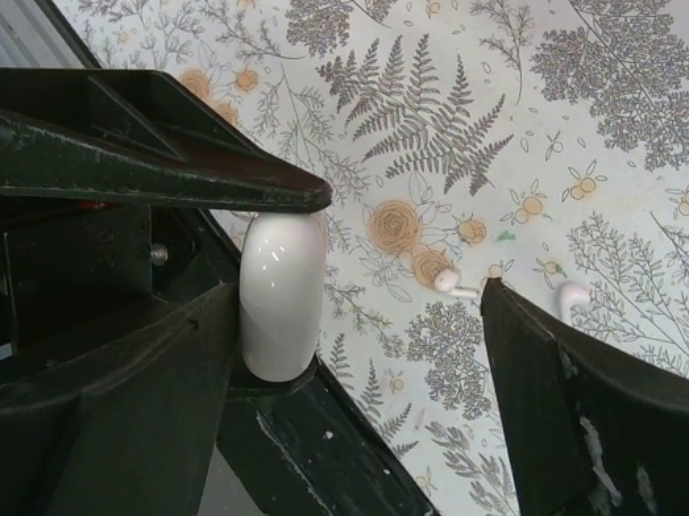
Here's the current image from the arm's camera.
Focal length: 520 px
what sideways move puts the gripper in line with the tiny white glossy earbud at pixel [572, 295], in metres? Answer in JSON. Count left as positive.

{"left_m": -0.133}

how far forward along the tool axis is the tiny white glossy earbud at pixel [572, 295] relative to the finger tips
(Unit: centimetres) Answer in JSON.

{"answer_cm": 9.9}

